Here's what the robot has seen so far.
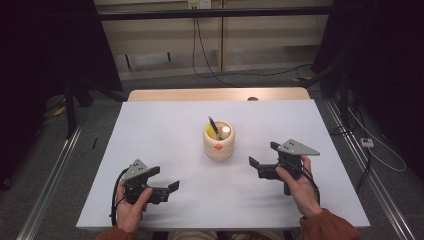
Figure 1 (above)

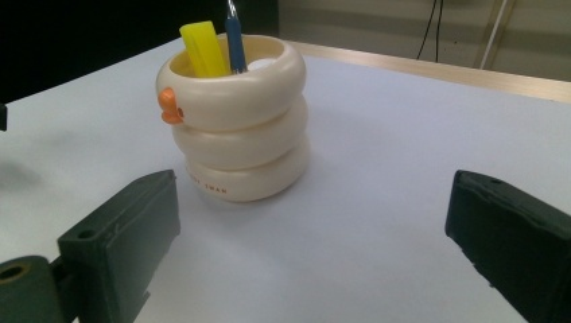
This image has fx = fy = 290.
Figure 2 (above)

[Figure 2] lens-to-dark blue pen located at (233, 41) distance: 202 mm
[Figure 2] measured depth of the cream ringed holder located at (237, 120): 174 mm
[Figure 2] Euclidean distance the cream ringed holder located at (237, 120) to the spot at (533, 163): 231 mm
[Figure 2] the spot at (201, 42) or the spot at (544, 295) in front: The spot at (544, 295)
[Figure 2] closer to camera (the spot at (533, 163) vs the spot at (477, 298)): The spot at (477, 298)
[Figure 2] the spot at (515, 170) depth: 223 mm
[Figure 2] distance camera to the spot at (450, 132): 266 mm
